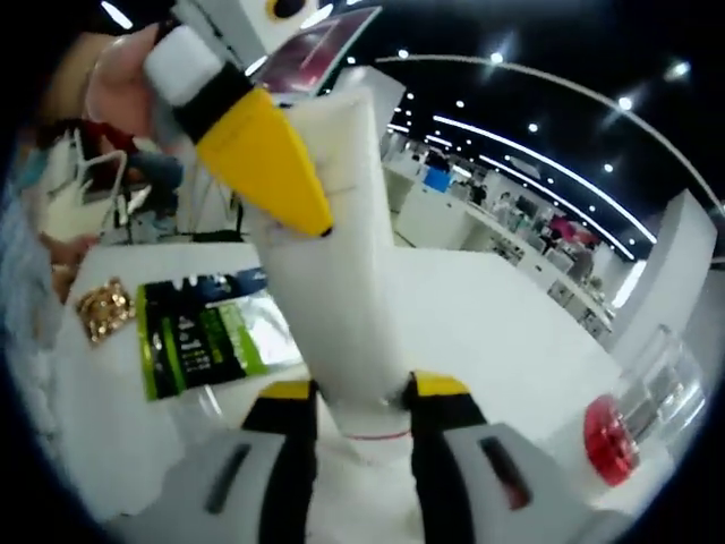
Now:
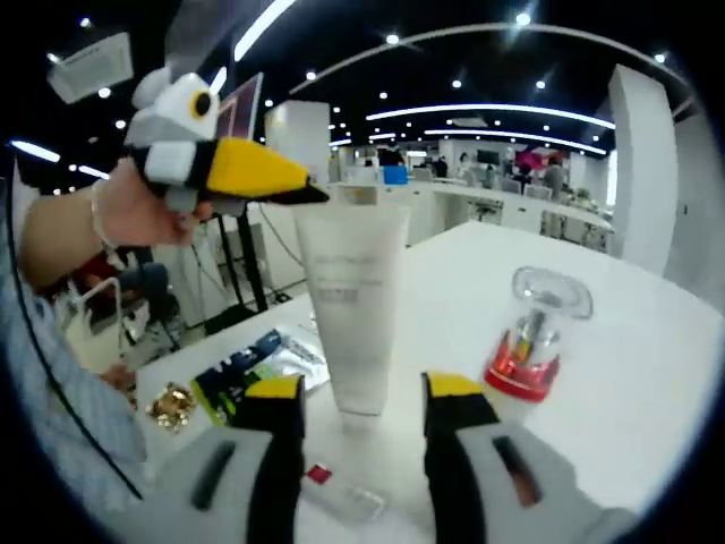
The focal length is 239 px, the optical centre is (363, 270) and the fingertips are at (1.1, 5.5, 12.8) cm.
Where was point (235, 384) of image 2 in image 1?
[187, 315]
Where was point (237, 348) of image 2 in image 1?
[210, 270]
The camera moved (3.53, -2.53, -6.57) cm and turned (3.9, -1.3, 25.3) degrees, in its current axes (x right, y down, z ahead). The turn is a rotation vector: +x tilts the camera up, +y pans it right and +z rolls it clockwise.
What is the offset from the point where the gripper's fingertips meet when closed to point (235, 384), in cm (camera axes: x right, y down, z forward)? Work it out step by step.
In image 1: (187, 315)
Lens distortion: too large to triangulate
Depth by eye ≈ 22.2 cm
Right of the camera ≈ -14.7 cm
Down from the camera ≈ 13.1 cm
From the fingertips = (right, down, depth) − fingertips = (-14.7, 13.1, 22.2) − (1.1, 5.5, 12.8) = (-15.8, 7.6, 9.4) cm
Would the fingertips close on that exact spot? no
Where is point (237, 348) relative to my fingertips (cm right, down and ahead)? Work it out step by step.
In image 1: (210, 270)
Lens distortion: too large to triangulate
Depth by eye ≈ 28.4 cm
Right of the camera ≈ -17.4 cm
Down from the camera ≈ 10.8 cm
From the fingertips = (right, down, depth) − fingertips = (-17.4, 10.8, 28.4) − (1.1, 5.5, 12.8) = (-18.5, 5.3, 15.6) cm
Would the fingertips close on that exact spot? no
